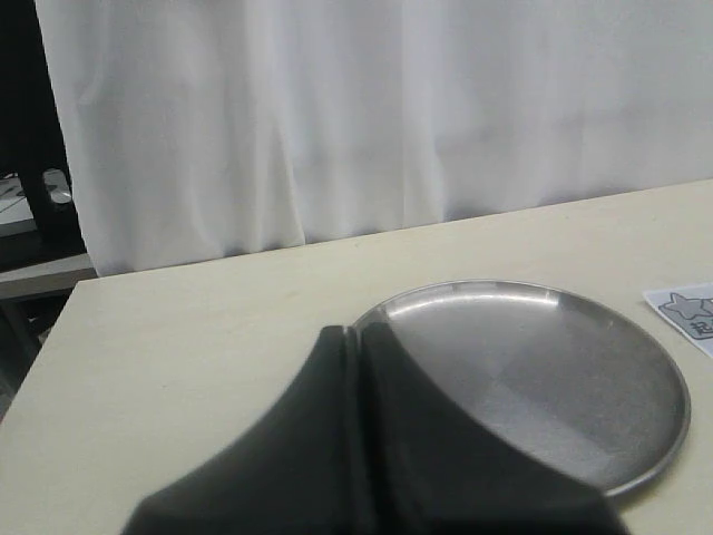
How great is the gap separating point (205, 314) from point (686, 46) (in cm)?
65.2

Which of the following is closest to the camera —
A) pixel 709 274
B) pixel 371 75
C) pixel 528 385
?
pixel 528 385

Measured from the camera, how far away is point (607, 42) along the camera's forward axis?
660 millimetres

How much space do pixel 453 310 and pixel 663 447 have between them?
0.671ft

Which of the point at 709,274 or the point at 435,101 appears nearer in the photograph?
the point at 709,274

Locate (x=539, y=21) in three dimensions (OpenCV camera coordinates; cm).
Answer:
(21.2, -25.3, 63.4)

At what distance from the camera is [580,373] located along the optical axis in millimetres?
418

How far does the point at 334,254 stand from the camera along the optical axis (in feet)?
2.19

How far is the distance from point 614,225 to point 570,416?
14.47 inches

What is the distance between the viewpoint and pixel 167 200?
2.118 ft

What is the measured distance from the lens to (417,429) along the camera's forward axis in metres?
0.07

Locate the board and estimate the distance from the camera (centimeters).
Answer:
(690,313), 49.2 centimeters

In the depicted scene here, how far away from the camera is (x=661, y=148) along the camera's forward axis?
73.9 centimetres

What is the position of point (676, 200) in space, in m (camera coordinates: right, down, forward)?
(0.421, -0.056, 0.723)

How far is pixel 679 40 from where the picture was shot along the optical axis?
67.3 cm

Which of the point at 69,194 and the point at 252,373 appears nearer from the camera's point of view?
the point at 252,373

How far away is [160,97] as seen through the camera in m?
0.60

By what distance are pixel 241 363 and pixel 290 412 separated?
0.42 metres

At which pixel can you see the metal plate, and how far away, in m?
[624,447], 0.351 m
